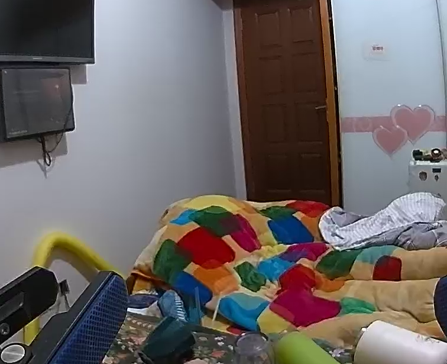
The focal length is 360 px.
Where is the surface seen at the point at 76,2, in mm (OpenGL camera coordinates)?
(-729, 837, -1505)

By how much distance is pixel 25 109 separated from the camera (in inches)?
52.08

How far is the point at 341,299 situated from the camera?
85.5 cm

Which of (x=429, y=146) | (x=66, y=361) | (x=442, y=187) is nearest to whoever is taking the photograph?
(x=66, y=361)

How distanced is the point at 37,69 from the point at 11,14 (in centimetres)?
27.1

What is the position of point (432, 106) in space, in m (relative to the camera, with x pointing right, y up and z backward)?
(1.283, 0.469, -1.971)

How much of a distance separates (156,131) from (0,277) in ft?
4.382

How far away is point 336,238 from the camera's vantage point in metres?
1.206

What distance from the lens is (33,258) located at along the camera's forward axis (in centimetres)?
142.3

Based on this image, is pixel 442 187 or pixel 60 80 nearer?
pixel 60 80

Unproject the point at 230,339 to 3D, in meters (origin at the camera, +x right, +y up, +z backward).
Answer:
(0.007, -0.289, -0.632)

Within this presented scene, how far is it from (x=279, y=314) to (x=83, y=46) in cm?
146.8

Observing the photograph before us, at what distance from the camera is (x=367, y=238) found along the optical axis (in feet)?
3.500

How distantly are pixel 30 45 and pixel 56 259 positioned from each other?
37.23 inches

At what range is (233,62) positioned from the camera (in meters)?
3.134

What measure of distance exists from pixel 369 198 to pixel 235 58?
1.707 m

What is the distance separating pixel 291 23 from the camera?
2.831 meters

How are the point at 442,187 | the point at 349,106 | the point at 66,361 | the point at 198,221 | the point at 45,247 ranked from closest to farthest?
the point at 66,361, the point at 198,221, the point at 45,247, the point at 442,187, the point at 349,106

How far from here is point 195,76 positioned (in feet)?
8.935

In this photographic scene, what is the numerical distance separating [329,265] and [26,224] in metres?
1.225

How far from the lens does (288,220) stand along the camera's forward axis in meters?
1.317

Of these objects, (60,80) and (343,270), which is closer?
(343,270)
